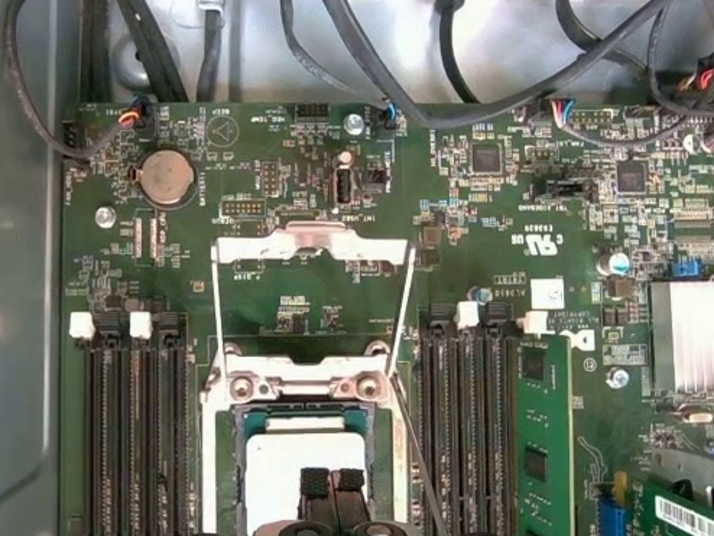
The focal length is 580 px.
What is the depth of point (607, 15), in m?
0.244
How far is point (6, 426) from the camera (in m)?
0.176
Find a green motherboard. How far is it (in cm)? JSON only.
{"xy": [539, 402], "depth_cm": 19.6}
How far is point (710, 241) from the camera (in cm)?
22.4
